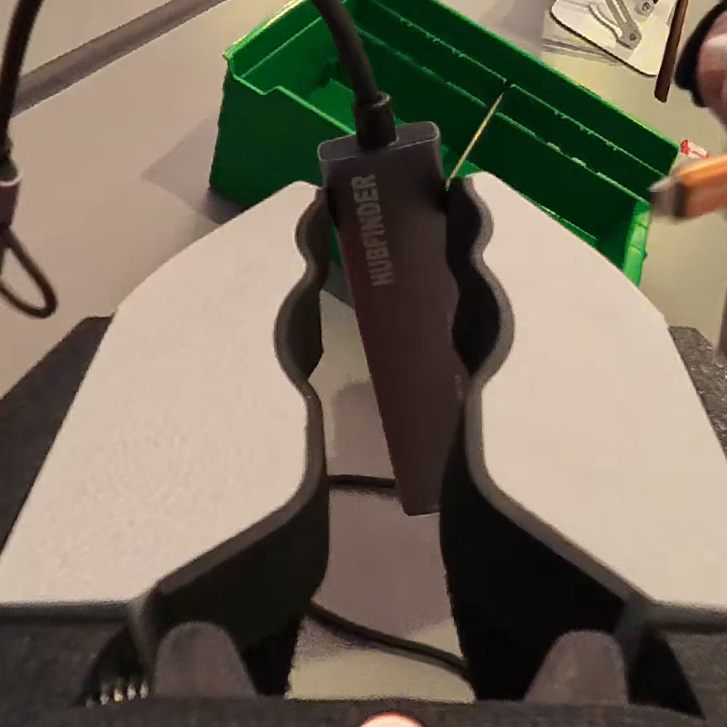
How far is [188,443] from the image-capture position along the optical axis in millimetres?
80

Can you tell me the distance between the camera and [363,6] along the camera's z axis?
0.55 metres

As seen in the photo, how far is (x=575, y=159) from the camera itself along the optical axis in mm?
563

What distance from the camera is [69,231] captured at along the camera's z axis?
0.42m

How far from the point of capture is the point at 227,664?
0.06 metres

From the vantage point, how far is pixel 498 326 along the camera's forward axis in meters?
0.09

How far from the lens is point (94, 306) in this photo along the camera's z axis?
401mm

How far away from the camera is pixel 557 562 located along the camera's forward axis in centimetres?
6.9
